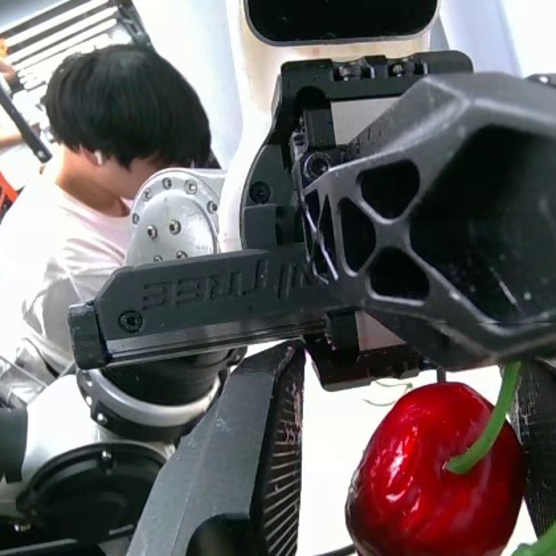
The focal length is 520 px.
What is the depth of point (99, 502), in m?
0.243
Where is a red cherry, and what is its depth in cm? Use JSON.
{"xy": [436, 487], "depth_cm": 7.2}
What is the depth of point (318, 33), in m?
0.120
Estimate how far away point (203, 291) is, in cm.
9.8
